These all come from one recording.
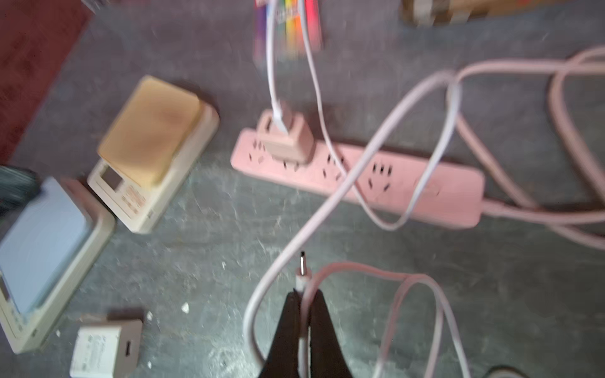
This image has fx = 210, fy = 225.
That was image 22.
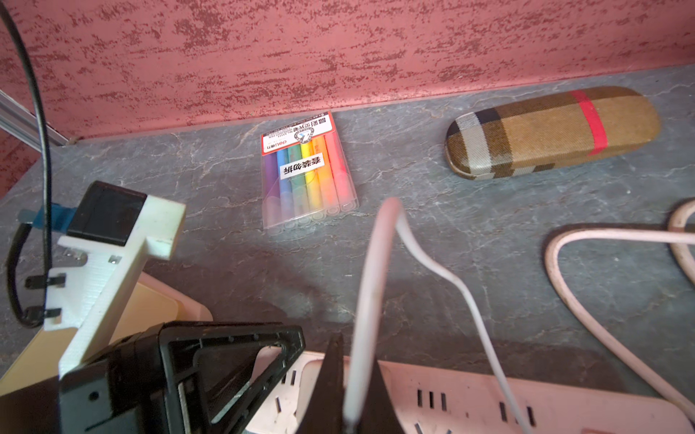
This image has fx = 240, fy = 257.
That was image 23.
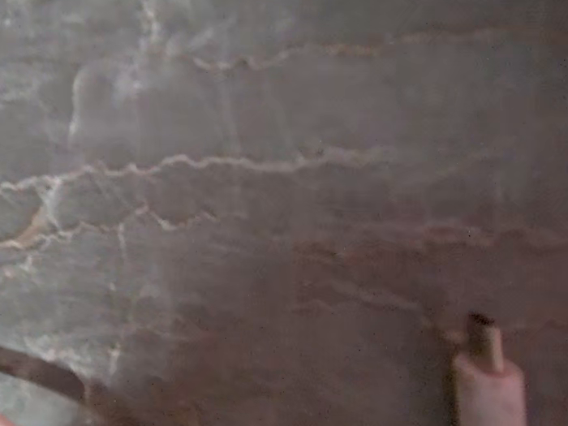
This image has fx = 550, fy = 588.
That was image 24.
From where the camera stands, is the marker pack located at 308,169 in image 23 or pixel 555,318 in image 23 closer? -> pixel 555,318 in image 23
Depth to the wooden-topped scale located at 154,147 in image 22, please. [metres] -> about 0.265 metres
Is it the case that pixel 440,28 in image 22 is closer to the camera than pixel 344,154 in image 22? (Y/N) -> N
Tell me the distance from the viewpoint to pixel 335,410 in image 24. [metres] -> about 0.106 metres
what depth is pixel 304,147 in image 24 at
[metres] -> about 0.107 metres
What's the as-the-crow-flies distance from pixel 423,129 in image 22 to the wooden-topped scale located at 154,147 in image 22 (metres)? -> about 0.311 metres
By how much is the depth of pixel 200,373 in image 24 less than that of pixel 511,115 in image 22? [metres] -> 0.095 metres
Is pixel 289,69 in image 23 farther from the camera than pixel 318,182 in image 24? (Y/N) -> Y
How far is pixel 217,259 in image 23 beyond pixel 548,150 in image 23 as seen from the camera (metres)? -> about 0.050 metres
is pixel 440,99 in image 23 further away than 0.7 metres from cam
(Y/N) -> N
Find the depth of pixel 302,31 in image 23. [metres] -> about 0.284 metres
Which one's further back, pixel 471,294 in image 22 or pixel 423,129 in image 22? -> pixel 423,129 in image 22
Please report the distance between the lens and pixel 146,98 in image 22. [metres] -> about 0.295 metres
